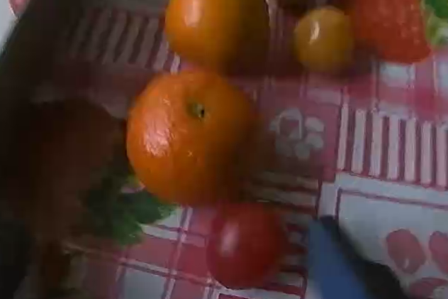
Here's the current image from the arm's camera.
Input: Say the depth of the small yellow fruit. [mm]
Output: 140mm
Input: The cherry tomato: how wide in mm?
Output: 23mm
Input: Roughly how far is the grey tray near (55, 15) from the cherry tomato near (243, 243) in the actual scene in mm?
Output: 104mm
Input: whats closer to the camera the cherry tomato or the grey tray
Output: the cherry tomato
